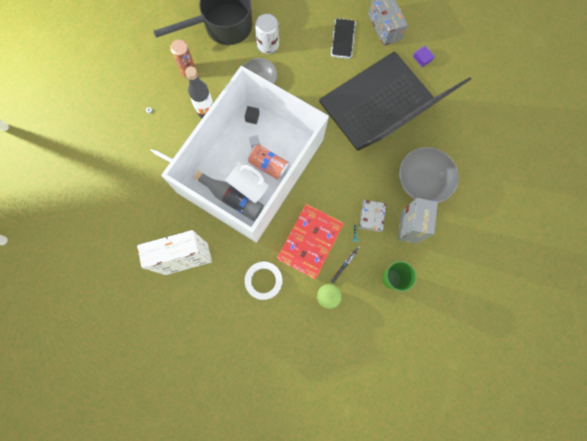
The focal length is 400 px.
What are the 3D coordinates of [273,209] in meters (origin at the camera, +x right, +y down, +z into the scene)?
(-0.059, -0.032, 1.200)

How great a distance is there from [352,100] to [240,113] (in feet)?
1.227

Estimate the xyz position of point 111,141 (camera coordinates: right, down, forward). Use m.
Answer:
(-0.594, -0.257, 1.307)

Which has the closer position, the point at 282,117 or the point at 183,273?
the point at 183,273

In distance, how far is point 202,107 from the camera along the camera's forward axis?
1253mm

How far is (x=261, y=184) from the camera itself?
117.7cm

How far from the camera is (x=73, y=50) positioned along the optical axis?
4.510 ft

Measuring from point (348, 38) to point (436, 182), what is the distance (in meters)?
0.583

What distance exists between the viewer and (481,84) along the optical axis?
1.383 meters

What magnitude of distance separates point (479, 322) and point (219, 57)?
3.910 ft

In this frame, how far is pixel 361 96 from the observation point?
1.349 m

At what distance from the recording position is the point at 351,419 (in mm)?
1146

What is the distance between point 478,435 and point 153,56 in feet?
5.092

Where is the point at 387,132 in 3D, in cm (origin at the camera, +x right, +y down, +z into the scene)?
(25.9, -24.2, 111.8)

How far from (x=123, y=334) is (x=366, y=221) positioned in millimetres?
798

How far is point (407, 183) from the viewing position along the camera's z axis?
129.2cm

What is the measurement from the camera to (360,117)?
4.371 feet

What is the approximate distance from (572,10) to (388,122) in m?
0.813

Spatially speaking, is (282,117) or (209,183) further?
(282,117)

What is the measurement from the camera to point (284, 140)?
131.9 centimetres
